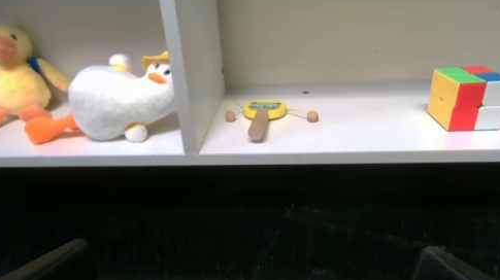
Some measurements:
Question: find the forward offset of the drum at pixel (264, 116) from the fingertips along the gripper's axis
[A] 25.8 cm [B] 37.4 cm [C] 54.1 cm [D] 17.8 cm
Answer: A

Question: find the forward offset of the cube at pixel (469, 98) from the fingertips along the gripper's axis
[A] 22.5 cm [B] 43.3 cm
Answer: A

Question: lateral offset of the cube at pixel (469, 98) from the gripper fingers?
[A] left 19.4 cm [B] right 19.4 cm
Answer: B

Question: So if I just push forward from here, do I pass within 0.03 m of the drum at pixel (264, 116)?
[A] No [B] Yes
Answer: A

